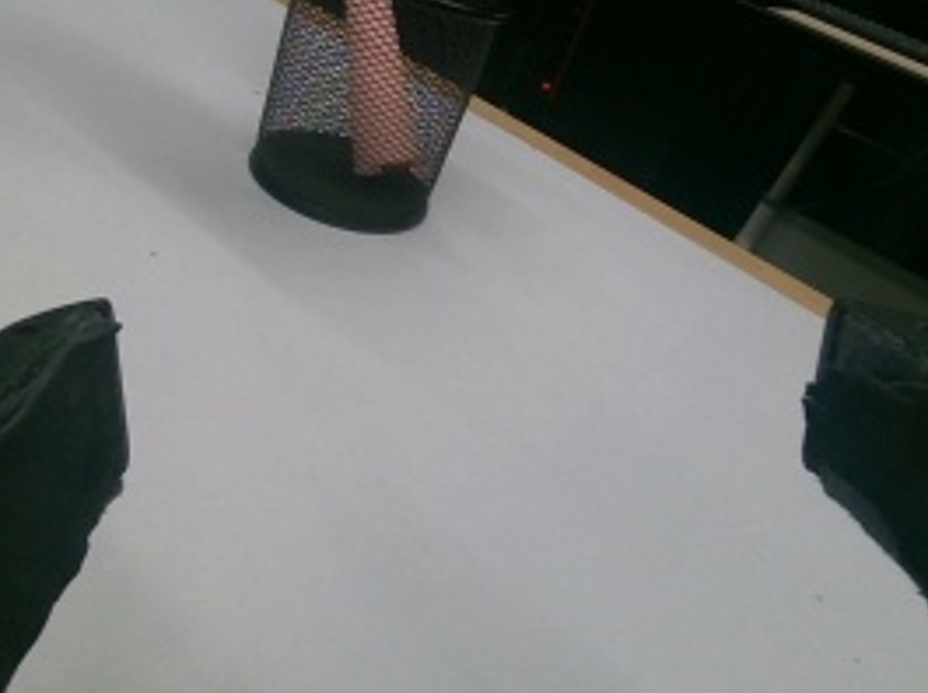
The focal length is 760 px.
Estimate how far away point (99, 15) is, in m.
0.427
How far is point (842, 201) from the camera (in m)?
1.573
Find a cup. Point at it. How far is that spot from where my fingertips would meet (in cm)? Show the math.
Where the fingertips would meet: pixel (460, 338), depth: about 11.2 cm
Cup: pixel (383, 43), depth: about 27.6 cm
Forward = object depth - fingertip depth = 27.6 - 11.2 = 16.4 cm
Right of the fingertips: about -1.5 cm
Down from the fingertips: about -9.5 cm
Distance = sqrt(forward^2 + right^2 + down^2) = sqrt(16.4^2 + (-1.5)^2 + (-9.5)^2) = 19.0 cm
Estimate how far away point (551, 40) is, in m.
1.902
